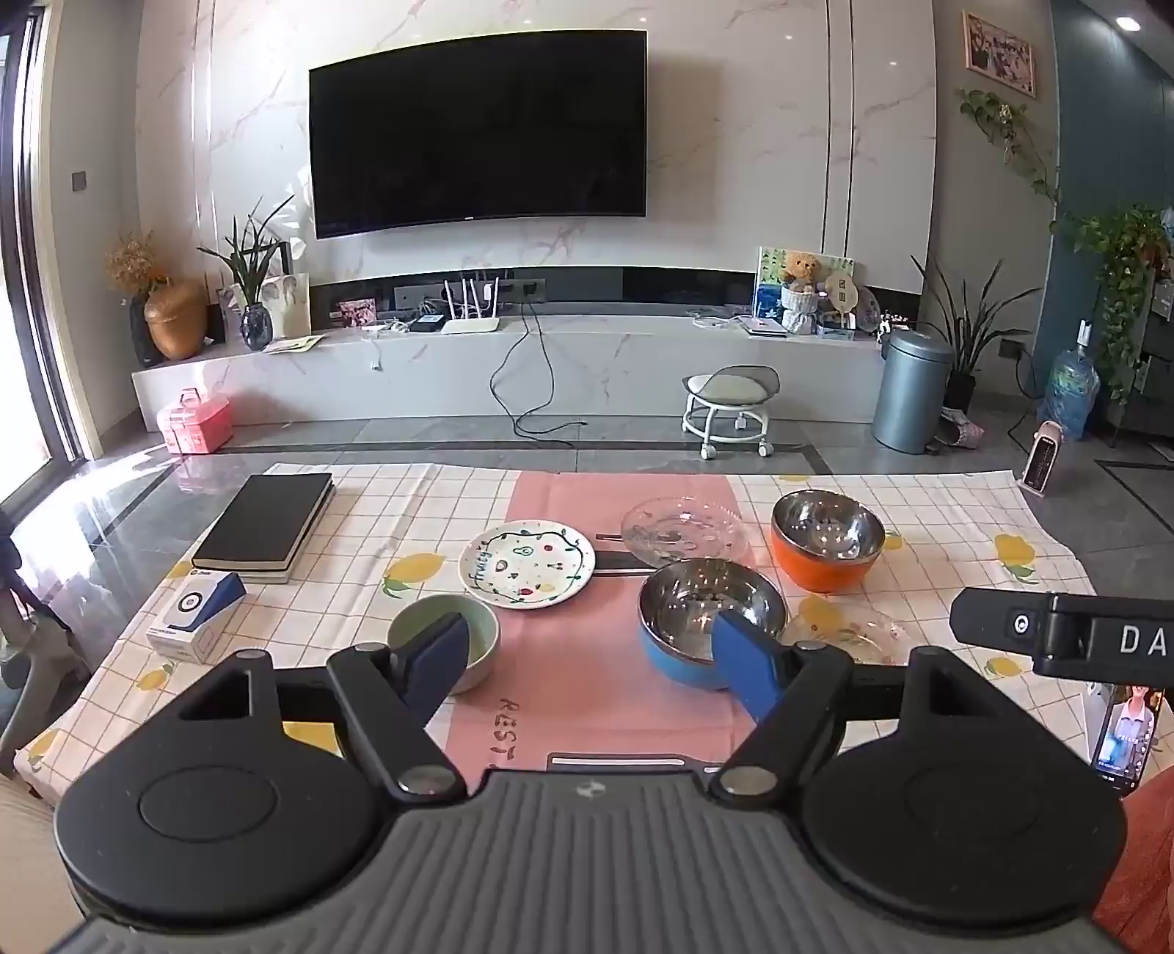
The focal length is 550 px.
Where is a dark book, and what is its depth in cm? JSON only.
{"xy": [271, 514], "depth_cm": 62.6}
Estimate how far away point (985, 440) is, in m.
1.774
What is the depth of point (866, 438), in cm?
178.1
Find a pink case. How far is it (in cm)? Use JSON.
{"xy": [193, 425], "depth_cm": 168.4}
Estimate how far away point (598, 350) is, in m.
1.788
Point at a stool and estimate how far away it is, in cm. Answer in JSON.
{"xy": [739, 389], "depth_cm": 161.4}
